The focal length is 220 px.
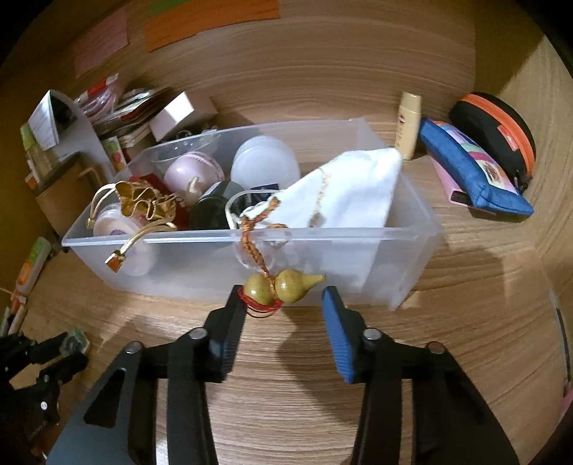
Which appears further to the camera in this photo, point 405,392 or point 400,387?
point 405,392

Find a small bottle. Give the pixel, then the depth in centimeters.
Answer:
(408, 125), 23.9 centimeters

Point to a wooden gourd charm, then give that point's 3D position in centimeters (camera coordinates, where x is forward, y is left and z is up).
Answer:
(285, 284), at (10.2, -0.1, -2.2)

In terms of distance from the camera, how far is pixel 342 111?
0.916ft

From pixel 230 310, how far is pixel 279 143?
0.502 ft

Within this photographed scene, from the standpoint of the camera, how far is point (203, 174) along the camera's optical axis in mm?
188

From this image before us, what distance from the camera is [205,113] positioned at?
25.1 cm

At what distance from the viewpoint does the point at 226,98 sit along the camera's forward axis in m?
0.272

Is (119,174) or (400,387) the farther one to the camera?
(119,174)

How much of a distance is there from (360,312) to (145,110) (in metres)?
0.331

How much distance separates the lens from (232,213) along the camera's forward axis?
131mm

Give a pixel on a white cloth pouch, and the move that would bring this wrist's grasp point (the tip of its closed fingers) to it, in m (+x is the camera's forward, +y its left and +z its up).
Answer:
(353, 193), offset (-0.016, -0.037, 0.060)

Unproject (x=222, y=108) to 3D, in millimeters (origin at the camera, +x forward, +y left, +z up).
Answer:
(282, 91, 195)

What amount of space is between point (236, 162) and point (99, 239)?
0.134 m

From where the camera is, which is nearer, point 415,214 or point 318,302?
point 415,214

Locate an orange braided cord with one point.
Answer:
(249, 243)

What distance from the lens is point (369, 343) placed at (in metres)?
0.070

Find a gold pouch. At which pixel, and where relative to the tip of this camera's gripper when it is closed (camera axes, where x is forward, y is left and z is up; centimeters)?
(138, 200), offset (-1.1, 9.3, 6.0)

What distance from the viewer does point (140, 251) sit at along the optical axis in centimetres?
10.7

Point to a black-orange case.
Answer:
(498, 132)

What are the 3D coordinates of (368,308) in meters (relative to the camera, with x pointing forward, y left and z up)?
(0.139, -0.059, -0.049)

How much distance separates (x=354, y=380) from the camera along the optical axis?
0.061 meters

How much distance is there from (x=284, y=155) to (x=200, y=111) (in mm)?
148
